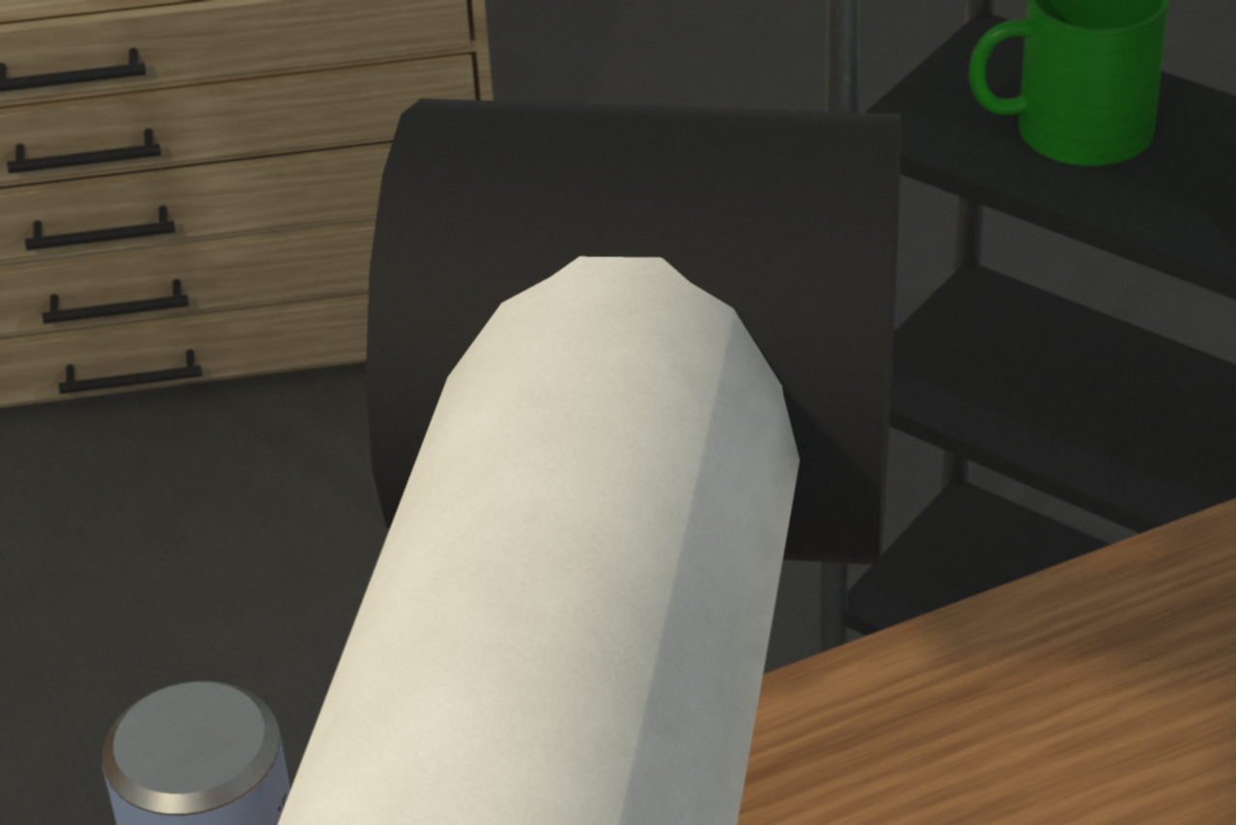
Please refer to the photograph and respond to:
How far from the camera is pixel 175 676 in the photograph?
2.279 m

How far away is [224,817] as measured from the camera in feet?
2.560

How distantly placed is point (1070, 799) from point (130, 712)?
0.337 m

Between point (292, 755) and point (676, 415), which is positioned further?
point (292, 755)

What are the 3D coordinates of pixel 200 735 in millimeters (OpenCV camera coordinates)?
(-124, 96, 792)

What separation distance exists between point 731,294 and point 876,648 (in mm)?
533

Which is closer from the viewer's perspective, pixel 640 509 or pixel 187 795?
pixel 640 509

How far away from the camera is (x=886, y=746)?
3.139ft

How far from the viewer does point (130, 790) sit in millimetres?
779

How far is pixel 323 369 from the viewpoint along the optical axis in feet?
8.482

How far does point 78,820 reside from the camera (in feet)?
7.087

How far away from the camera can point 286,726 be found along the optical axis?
2229 mm

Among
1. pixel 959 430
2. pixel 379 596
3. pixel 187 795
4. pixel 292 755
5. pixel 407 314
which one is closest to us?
pixel 379 596

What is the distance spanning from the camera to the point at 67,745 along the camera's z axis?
7.295 ft

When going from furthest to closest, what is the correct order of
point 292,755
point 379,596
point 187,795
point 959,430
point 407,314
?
point 292,755
point 959,430
point 187,795
point 407,314
point 379,596

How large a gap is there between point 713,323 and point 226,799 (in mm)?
356

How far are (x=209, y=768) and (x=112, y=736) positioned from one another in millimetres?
34

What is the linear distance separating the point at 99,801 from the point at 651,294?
1.789 meters

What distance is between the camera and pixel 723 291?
479 mm

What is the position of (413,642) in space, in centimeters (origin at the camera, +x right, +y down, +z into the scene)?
(-3.0, 3.4, 39.7)

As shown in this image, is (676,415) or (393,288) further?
(393,288)

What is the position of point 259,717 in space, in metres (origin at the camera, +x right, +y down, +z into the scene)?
(-0.108, 0.091, 0.797)

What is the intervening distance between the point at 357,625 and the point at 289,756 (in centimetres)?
181.4
